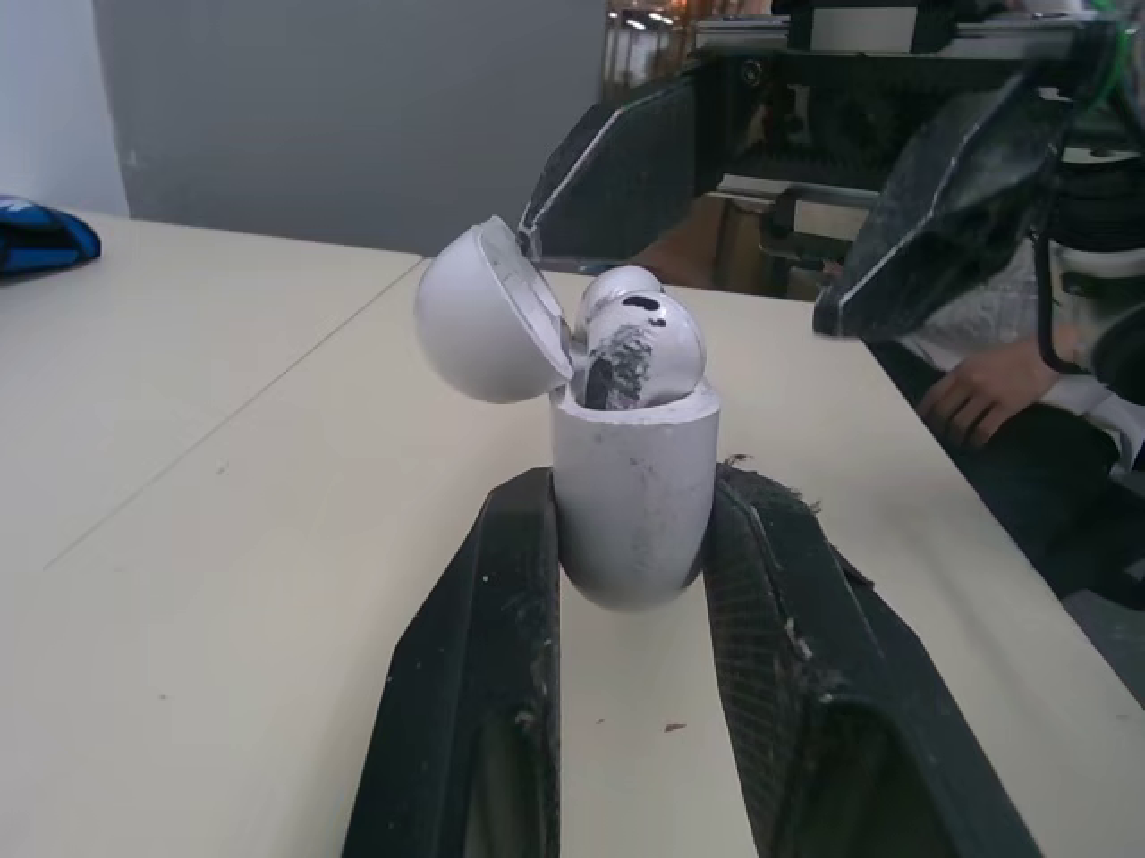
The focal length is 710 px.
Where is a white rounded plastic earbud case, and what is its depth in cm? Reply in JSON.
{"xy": [634, 469], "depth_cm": 7.7}
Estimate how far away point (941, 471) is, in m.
0.390
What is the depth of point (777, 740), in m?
0.064
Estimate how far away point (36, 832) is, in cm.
17.7
